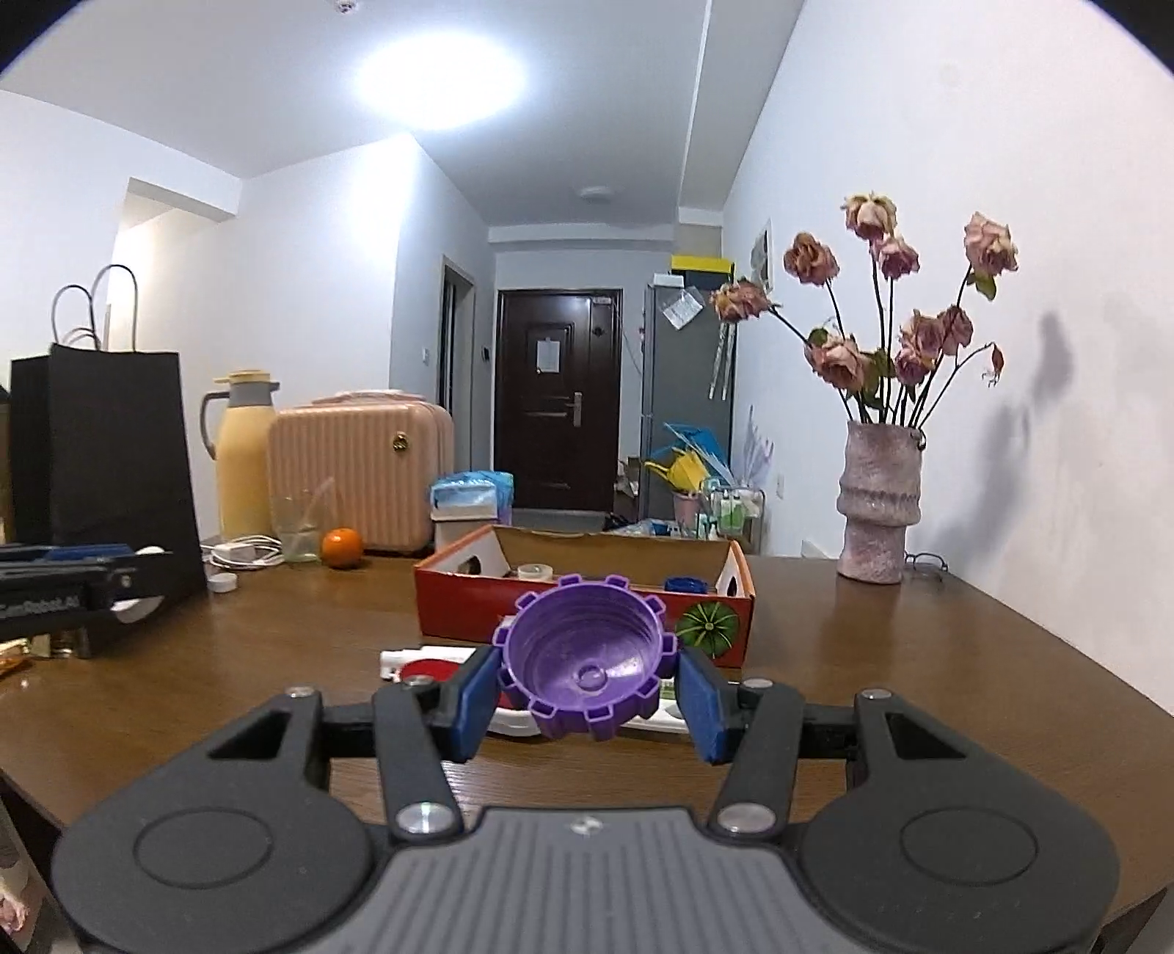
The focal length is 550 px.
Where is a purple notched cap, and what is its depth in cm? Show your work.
Location: (588, 657)
Endpoints: (554, 584), (620, 727)
Apparent size = sqrt((620 - 554)**2 + (727 - 584)**2) = 157 px
Actual size ~ 4.4 cm
Depth = focal length * actual size / apparent size = 550 * 4.4 / 157 = 15.4 cm
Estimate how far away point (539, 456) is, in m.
5.143
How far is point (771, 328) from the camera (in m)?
2.254
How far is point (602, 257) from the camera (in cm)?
469.7
